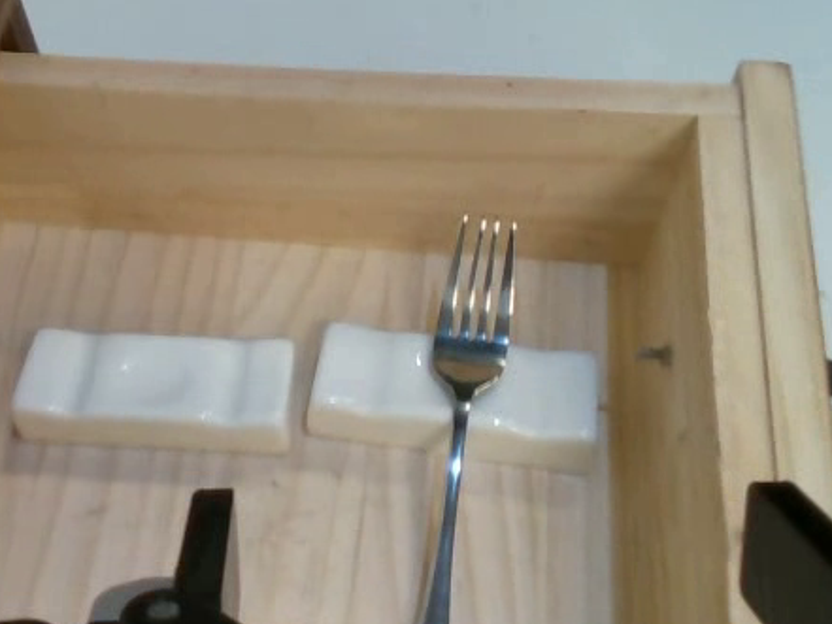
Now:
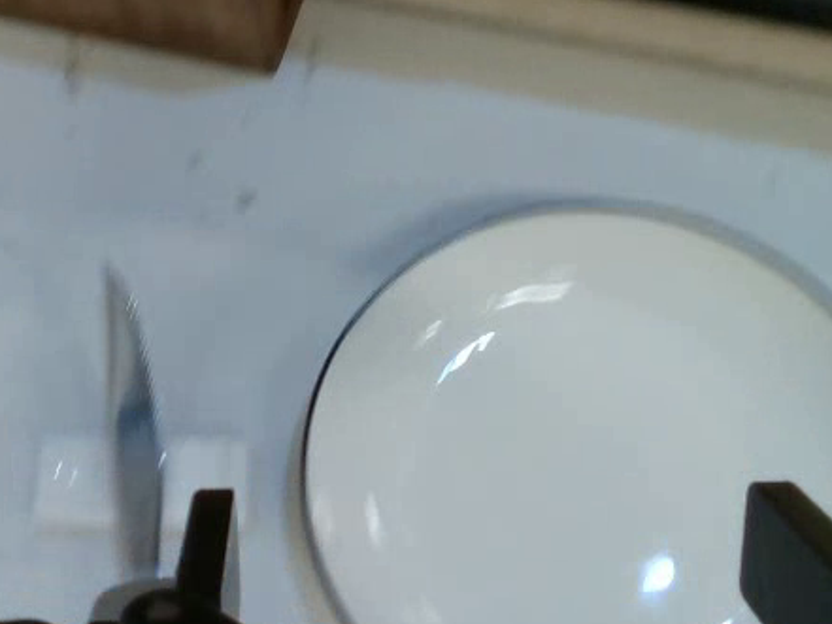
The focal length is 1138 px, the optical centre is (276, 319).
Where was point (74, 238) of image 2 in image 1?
out of view
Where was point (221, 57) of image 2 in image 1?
out of view
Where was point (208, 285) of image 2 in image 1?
out of view
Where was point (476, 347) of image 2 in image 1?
out of view
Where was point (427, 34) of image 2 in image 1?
out of view
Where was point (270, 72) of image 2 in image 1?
out of view
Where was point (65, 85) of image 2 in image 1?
out of view
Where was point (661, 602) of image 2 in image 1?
out of view
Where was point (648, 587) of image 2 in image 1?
out of view
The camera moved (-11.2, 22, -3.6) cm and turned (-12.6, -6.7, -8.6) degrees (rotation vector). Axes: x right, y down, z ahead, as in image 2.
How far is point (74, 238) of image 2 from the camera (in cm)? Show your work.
In image 1: out of view, so can't triangulate
Depth by eye ≈ 43.3 cm
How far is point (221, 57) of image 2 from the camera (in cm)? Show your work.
In image 1: out of view, so can't triangulate
Depth by eye ≈ 44.4 cm
